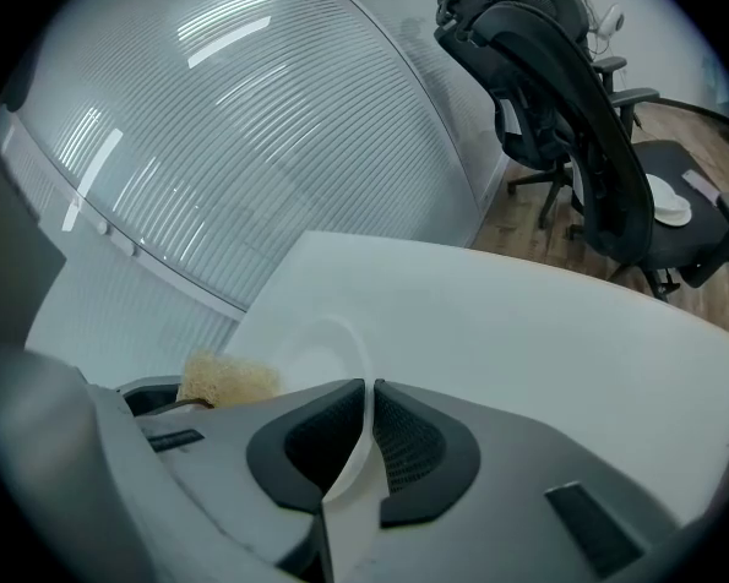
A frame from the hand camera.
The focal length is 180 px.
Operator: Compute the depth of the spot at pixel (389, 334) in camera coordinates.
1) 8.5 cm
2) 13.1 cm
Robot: 2)
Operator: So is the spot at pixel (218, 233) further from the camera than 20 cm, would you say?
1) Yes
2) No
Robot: 1)
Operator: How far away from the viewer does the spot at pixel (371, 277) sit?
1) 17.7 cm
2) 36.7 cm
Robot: 1)
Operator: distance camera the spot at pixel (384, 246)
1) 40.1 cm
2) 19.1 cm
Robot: 2)
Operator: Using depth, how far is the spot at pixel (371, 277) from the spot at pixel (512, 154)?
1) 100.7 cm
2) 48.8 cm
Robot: 1)
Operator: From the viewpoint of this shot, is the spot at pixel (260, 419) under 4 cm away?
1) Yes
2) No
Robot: 2)
